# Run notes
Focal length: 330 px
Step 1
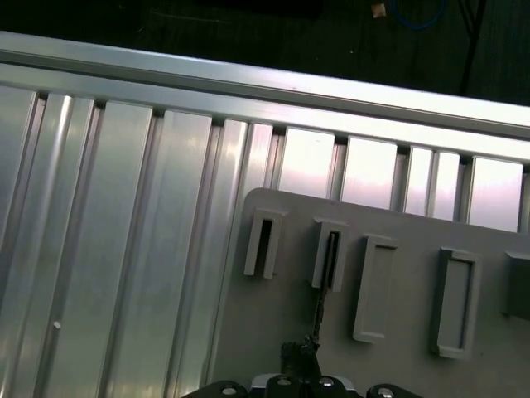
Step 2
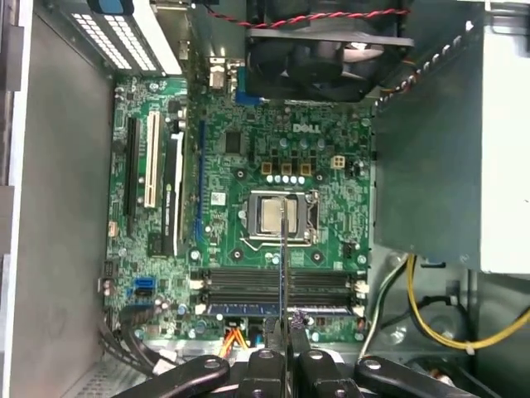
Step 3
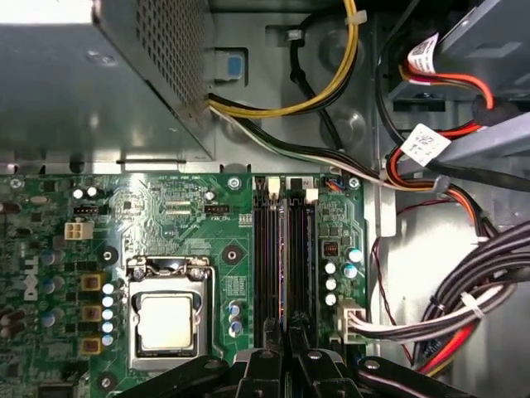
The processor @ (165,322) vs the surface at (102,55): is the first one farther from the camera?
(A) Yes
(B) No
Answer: (A)
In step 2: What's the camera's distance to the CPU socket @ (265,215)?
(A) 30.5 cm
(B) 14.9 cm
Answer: (A)
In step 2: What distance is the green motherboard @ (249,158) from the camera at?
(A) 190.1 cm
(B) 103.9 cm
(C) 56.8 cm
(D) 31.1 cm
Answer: (D)
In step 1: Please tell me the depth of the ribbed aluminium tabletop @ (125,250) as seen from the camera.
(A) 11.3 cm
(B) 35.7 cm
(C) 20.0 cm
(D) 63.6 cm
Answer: (C)
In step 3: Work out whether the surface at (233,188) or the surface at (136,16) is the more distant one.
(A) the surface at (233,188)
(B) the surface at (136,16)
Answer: (A)
